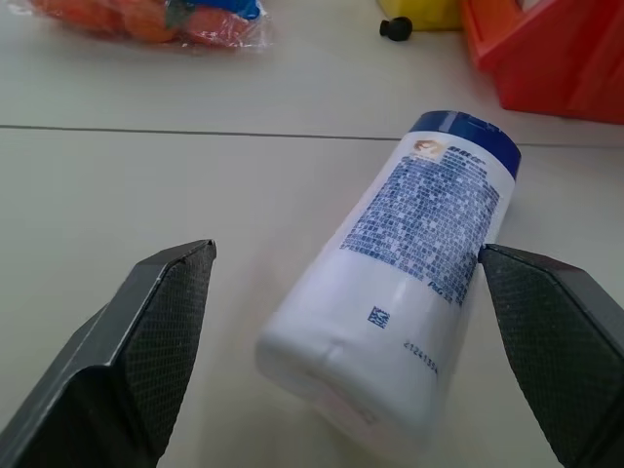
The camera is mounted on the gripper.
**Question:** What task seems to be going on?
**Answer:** The gripper seems to be reaching to pick up an item lying between its fingers.

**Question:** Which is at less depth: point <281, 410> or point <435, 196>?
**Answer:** point <281, 410>

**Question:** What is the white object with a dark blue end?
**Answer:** A bottle or tube-like container

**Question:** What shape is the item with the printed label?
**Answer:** It is roughly a long cylinder with rounded edges.

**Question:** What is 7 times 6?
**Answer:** 7 times 6 is 42.

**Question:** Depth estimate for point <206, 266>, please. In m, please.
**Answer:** 0.096

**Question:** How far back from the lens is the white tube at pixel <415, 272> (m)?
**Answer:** 0.101

